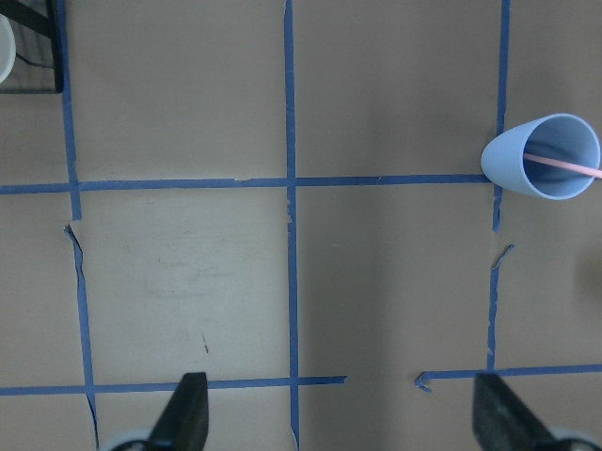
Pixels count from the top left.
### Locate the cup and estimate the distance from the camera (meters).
x=508, y=158, 0.428 metres

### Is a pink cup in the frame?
No

